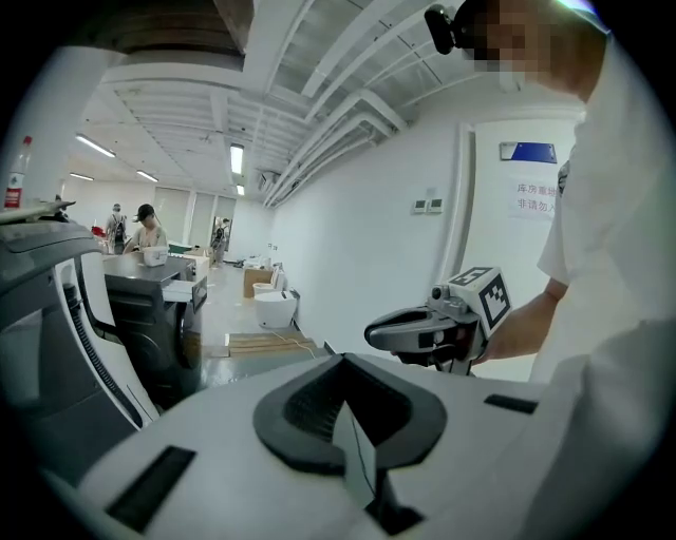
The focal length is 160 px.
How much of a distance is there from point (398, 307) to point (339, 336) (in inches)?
31.25

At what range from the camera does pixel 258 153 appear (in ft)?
7.683

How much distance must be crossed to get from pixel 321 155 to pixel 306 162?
265 mm

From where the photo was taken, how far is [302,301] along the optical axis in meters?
2.406

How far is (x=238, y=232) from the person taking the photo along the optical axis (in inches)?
167.54

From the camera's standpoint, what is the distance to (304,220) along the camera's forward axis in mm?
2641

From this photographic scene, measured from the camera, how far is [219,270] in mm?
4184

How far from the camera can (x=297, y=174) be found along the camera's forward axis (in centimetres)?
241.5

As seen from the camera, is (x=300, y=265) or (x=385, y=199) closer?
(x=385, y=199)

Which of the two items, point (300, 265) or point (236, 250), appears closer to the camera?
point (300, 265)

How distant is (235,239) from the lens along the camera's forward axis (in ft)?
13.962

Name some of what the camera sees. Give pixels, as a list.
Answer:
- washing machine (41, 315)

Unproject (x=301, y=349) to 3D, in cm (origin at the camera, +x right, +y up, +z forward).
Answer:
(-45.1, -91.9, 174.5)

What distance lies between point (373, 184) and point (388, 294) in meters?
0.982

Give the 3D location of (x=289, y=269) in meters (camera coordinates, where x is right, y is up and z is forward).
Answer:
(-0.977, 0.055, 3.040)

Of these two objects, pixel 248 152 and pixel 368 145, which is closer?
pixel 368 145

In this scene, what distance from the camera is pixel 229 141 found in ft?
5.708

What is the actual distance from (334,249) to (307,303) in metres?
0.938
